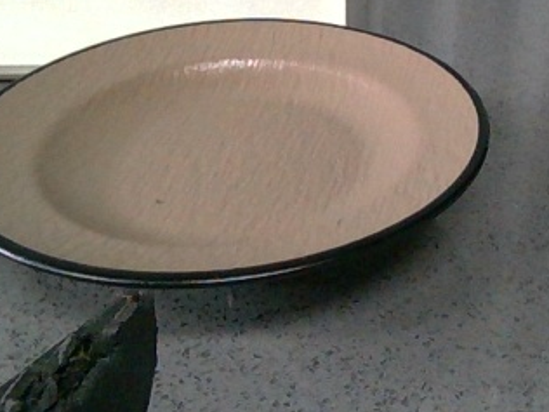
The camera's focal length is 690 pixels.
Which of the two, the surface at (65, 365) or the plate located at (218, 139), is further from the camera?
the plate located at (218, 139)

I need to know which of the surface at (87, 59) and the surface at (132, 239) is farther from the camera.
the surface at (87, 59)

The surface at (390, 21) or the surface at (209, 75), which one's closer?
the surface at (209, 75)

